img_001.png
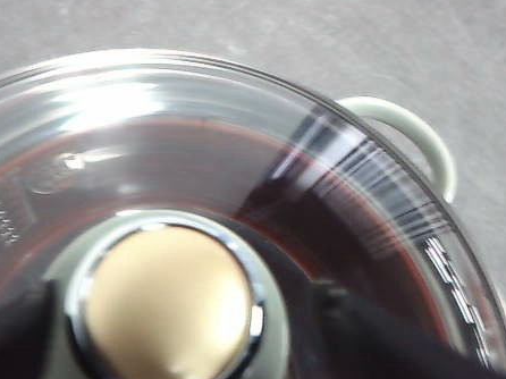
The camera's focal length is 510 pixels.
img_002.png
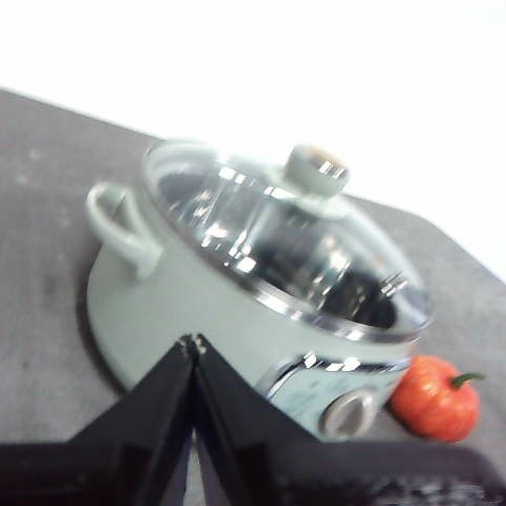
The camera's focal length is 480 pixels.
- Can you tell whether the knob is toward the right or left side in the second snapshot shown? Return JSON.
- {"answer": "right"}
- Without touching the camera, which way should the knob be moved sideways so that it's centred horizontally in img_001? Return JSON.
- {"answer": "right"}
